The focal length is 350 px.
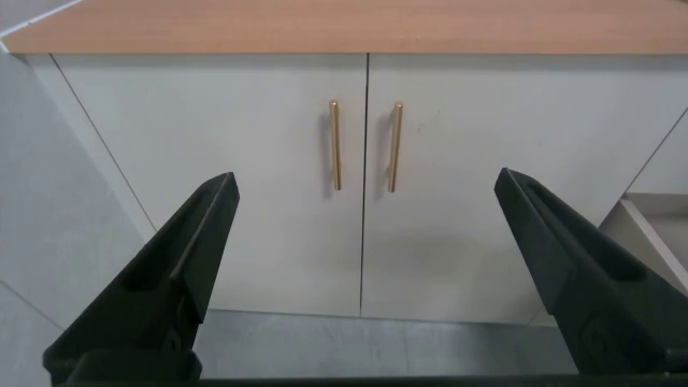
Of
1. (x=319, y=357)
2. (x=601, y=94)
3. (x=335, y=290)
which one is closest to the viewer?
(x=601, y=94)

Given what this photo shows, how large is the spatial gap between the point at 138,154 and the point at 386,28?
15.40 inches

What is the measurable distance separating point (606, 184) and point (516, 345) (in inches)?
20.77

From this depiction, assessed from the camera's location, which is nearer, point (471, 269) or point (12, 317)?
point (12, 317)

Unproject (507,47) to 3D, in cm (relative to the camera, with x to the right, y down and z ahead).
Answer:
(16.8, -15.2, 35.7)

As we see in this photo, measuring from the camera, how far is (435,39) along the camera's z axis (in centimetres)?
35.9

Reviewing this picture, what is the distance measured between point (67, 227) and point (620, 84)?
724 millimetres

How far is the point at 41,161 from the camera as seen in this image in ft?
1.434

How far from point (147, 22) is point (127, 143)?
18.8 centimetres

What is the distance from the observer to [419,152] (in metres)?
0.470

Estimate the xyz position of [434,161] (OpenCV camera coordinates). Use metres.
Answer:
(0.125, -0.047, 0.480)

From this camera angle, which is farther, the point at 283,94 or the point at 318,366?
the point at 318,366

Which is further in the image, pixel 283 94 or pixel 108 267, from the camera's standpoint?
pixel 108 267

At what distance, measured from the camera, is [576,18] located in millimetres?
398

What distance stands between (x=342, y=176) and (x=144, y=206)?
34.1cm

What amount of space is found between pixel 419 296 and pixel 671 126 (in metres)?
0.475

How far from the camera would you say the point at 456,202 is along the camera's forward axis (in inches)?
20.79

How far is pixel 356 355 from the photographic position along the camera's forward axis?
33.08 inches

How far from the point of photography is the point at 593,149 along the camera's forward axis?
0.452m

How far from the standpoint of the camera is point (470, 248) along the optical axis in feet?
1.973

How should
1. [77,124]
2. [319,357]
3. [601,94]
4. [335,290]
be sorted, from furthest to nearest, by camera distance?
[319,357] > [335,290] > [77,124] > [601,94]

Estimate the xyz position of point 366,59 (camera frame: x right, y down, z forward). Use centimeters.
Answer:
(2.5, -15.2, 38.9)

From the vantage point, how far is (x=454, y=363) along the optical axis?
0.824 m
